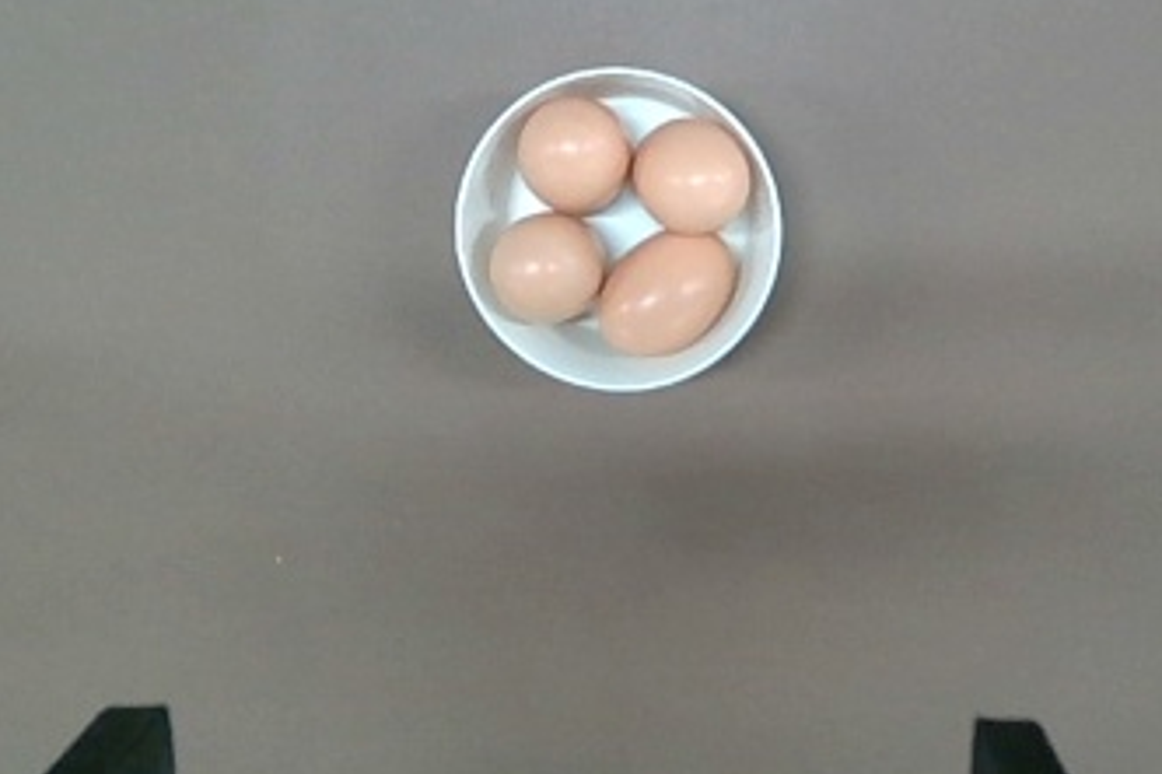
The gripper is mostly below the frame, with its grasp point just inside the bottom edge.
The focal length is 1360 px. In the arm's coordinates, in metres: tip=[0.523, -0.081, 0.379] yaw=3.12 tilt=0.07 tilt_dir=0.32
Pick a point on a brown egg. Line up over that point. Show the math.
Brown egg: pixel (670, 288)
Spot straight below the gripper: (698, 286)
Error right in the picture ≈ -0.010 m
Error up in the picture ≈ -0.001 m
Picture right, in the arm's axes = (cos(yaw), sin(yaw)) = (cos(3.12), sin(3.12)) = (-1.000, 0.022)
Picture up, in the arm's axes = (-sin(yaw), cos(yaw)) = (-0.022, -1.000)
Move = error right * picture right + error up * picture up = -0.010 * (-1.000, 0.022) + (-0.001) * (-0.022, -1.000) = (0.010, 0.001) m
Goal = tip + move = (0.523, -0.081) + (0.010, 0.001) = (0.533, -0.080) m
Length of the move = sqrt(0.010^2 + 0.001^2) = 0.010 m
Already lined up (within 0.02 m)? 0.010 < 0.02, so yes
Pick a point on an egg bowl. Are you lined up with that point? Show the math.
Egg bowl: pixel (645, 103)
Spot straight below the gripper: (698, 286)
Error right in the picture ≈ -0.020 m
Error up in the picture ≈ 0.065 m
Picture right, in the arm's axes = (cos(yaw), sin(yaw)) = (cos(3.12), sin(3.12)) = (-1.000, 0.022)
Picture up, in the arm's axes = (-sin(yaw), cos(yaw)) = (-0.022, -1.000)
Move = error right * picture right + error up * picture up = -0.020 * (-1.000, 0.022) + 0.065 * (-0.022, -1.000) = (0.019, -0.065) m
Goal = tip + move = (0.523, -0.081) + (0.019, -0.065) = (0.542, -0.146) m
Length of the move = sqrt(0.019^2 + (-0.065)^2) = 0.068 m
Lined up (within 0.02 m)? 0.068 >= 0.02, so no
